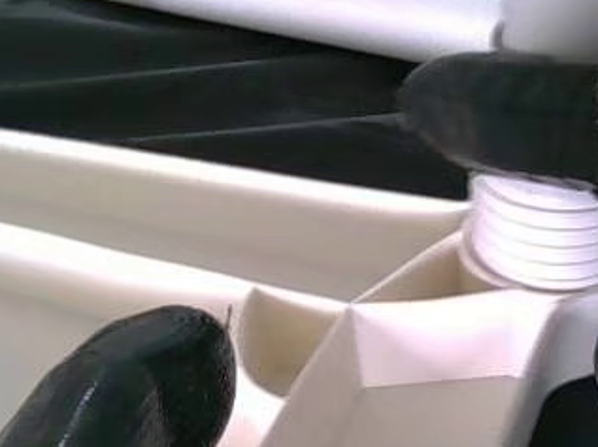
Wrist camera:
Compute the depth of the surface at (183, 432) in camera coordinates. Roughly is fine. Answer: about 0.09 meters
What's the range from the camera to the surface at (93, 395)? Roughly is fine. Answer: about 0.07 meters
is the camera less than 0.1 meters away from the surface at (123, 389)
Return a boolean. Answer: true
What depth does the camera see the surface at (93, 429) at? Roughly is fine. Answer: about 0.07 meters
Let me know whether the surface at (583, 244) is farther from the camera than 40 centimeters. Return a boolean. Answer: false
